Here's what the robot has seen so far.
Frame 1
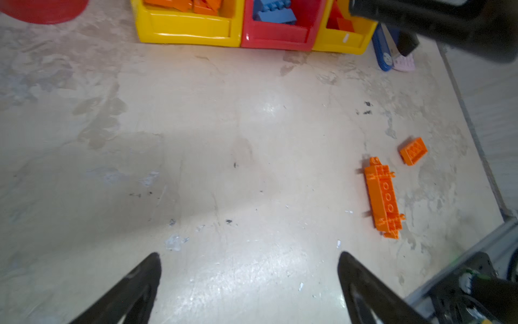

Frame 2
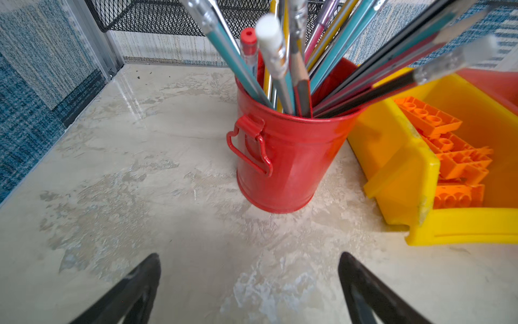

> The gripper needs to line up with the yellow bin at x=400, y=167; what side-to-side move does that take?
Right: 12.9 centimetres.
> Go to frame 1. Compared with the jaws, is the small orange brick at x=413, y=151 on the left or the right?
Right.
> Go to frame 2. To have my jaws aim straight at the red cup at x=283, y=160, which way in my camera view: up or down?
Up.
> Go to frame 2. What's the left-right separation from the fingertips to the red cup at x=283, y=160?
Right: 2.5 centimetres.
